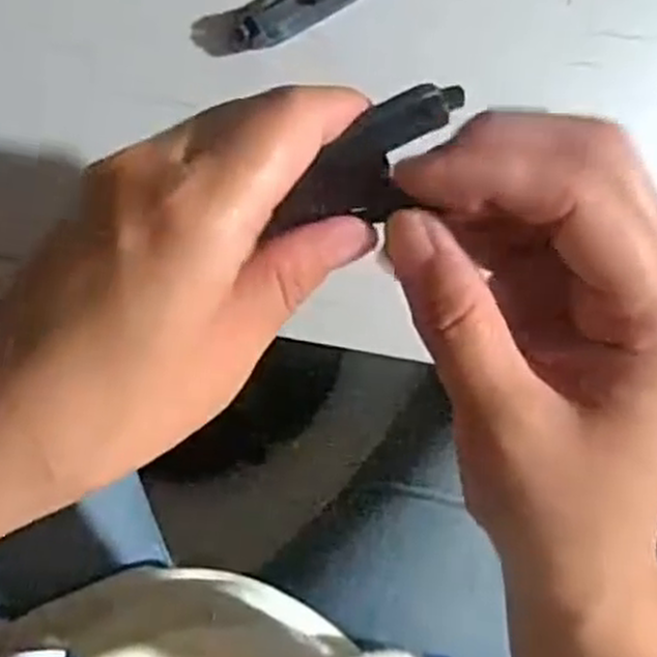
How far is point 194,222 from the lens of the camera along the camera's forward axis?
0.179 metres

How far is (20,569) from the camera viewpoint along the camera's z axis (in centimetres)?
40.4

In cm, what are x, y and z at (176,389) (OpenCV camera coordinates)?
(-3.6, 1.4, 19.2)

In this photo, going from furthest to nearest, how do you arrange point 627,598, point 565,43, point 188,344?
point 565,43 > point 627,598 > point 188,344

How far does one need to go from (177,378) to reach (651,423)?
0.108 m

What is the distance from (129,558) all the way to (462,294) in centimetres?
31.0

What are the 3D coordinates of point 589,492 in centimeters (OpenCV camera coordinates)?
(5.9, 3.6, 20.3)

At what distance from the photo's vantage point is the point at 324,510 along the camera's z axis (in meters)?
0.490

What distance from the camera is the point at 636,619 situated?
229mm

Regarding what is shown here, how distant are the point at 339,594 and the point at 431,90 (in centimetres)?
33.8

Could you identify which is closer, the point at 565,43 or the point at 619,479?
the point at 619,479

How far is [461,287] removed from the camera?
19.9 cm

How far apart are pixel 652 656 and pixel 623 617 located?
1.8 cm

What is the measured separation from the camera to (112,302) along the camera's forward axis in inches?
7.03

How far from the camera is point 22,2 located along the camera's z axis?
11.49 inches

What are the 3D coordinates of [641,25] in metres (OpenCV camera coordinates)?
(0.127, -0.125, 0.339)

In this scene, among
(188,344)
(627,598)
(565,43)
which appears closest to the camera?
(188,344)

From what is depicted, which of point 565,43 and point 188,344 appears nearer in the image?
point 188,344

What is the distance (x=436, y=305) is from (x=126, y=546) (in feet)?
0.996

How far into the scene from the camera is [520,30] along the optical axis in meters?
0.333

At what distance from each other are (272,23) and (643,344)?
17.7 centimetres

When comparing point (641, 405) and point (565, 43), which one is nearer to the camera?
point (641, 405)

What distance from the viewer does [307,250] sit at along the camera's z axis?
20.6cm
